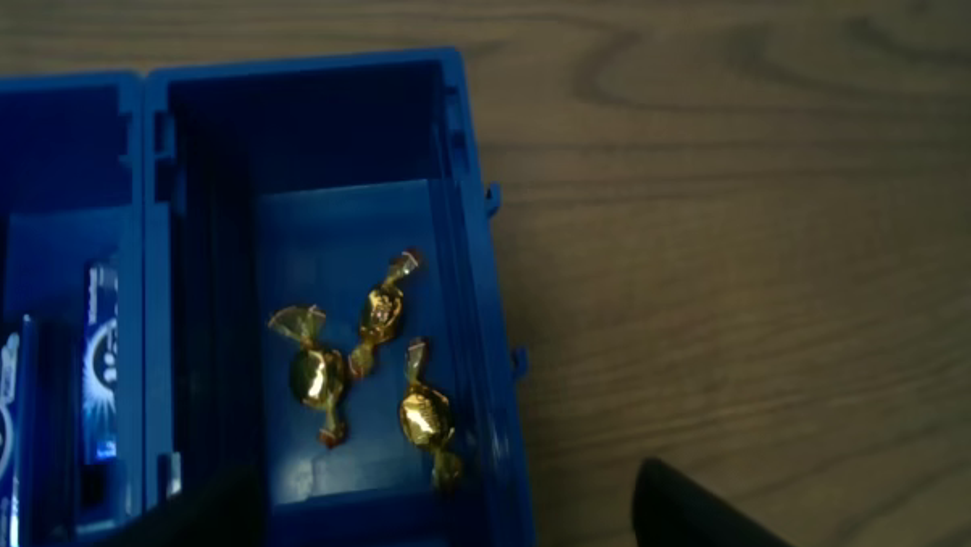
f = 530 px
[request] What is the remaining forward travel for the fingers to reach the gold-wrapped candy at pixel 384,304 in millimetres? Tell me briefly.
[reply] Around 118 millimetres to go.
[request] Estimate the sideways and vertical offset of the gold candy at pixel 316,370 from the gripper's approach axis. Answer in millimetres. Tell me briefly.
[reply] Move 56 millimetres to the left and 52 millimetres down.
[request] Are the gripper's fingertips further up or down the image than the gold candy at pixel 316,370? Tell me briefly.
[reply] The gripper's fingertips are further down in the image.
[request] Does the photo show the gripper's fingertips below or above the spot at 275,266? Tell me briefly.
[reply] In the photo, the gripper's fingertips are below the spot at 275,266.
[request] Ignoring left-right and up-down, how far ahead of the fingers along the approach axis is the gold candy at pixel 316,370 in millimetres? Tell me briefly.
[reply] About 97 millimetres, forward only.
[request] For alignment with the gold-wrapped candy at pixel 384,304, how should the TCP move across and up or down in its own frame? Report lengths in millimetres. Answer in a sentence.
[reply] It's 30 millimetres to the left and 34 millimetres down in the gripper's frame.
